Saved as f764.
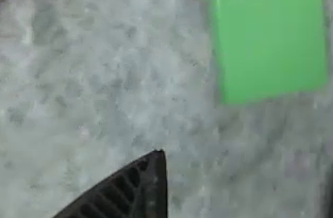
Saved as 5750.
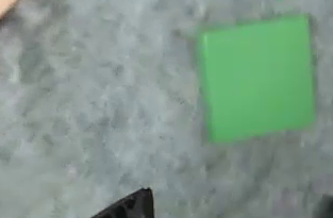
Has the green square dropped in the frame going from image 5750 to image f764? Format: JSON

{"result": "no"}

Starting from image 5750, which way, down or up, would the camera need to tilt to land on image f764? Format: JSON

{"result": "down"}

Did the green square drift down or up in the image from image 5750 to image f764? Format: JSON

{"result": "up"}

